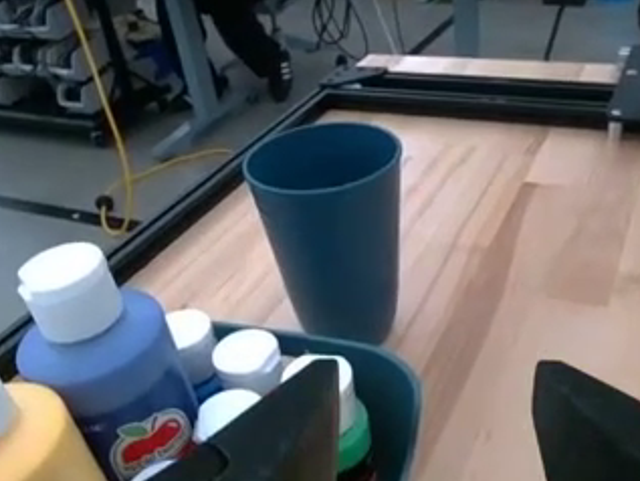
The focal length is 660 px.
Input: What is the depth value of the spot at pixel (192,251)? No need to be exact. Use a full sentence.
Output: From where the picture was taken, the spot at pixel (192,251) is about 534 millimeters away.
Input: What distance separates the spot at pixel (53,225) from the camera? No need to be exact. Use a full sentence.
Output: The camera sees the spot at pixel (53,225) at a depth of 2466 millimeters.
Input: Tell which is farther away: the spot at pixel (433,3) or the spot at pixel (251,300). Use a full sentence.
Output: Seen from the camera, of the spot at pixel (433,3) and the spot at pixel (251,300) the further one is the spot at pixel (433,3).
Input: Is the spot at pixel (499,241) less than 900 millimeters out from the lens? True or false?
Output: true
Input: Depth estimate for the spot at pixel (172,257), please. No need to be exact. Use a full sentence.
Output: From where the picture was taken, the spot at pixel (172,257) is about 529 millimeters away.
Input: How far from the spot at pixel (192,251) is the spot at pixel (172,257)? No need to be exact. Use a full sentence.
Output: The estimated distance from the spot at pixel (192,251) to the spot at pixel (172,257) is 16 millimeters.
